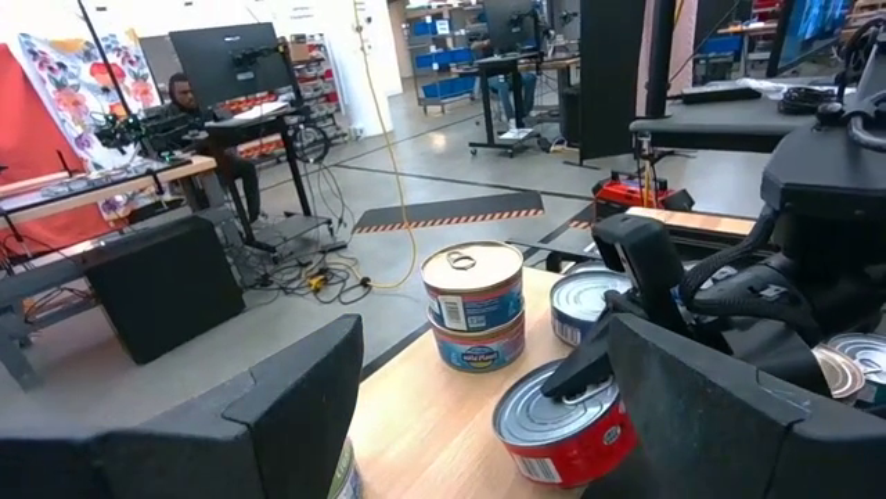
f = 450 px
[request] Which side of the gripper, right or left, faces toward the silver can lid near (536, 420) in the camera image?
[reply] right
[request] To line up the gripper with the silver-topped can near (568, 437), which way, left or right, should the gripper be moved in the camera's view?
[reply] right
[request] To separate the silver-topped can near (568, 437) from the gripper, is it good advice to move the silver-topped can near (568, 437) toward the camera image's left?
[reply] no
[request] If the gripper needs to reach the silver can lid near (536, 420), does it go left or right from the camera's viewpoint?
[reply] right
